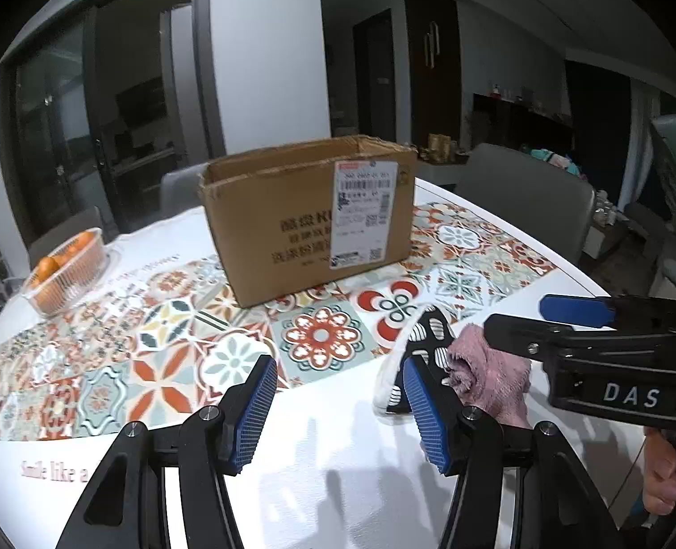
point (443, 221) range from camera - 46.5 centimetres
dist point (429, 169) to the pink cloth near (491, 380) - 239.7 centimetres
estimated 3D distance, the spotted cloth near (426, 340) to point (500, 201) - 48.8 centimetres
